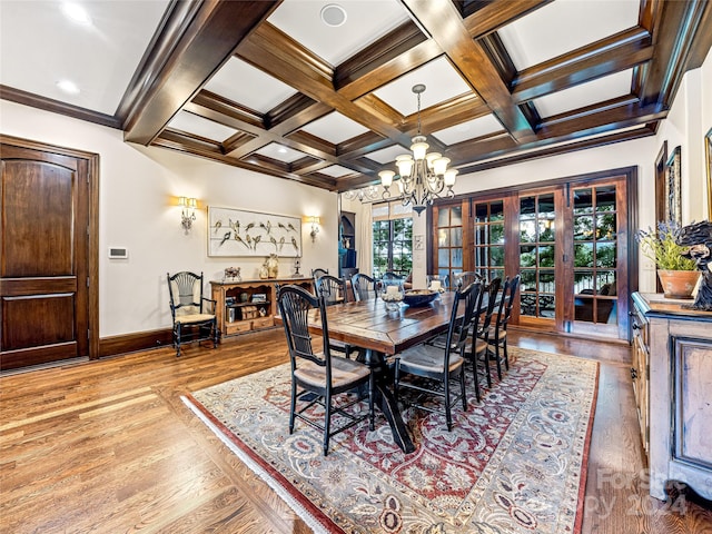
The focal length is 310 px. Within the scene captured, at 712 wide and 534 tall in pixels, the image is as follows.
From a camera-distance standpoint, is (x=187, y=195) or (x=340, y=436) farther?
(x=187, y=195)

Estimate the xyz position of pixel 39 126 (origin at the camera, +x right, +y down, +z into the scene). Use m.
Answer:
(-3.40, -1.51, 3.28)

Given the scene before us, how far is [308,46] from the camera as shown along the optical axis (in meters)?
2.44

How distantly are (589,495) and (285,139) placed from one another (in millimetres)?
4272

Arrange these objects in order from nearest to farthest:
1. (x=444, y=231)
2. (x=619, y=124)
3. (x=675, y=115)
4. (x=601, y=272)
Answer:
(x=675, y=115)
(x=619, y=124)
(x=601, y=272)
(x=444, y=231)

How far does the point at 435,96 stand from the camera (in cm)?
320

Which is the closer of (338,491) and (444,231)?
(338,491)

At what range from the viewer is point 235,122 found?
3.49m

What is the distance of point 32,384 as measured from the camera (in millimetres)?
2916

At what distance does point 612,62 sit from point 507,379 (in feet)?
9.35

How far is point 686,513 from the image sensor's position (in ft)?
4.58

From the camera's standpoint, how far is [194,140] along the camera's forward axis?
4.29m

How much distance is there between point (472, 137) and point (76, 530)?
511cm

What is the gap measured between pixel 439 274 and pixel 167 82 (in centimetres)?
497

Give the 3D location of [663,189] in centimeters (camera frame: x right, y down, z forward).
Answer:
(350, -88, 347)

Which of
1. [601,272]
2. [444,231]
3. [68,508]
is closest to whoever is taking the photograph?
[68,508]

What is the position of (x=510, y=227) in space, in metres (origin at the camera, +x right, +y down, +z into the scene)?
(2.54, -0.65, 5.04)

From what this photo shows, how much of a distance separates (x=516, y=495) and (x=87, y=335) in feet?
14.8

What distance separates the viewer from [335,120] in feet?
12.3

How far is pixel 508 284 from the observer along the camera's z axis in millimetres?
3002

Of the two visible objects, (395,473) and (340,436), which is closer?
(395,473)

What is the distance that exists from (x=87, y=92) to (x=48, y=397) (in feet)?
9.70

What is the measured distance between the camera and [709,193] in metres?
2.15
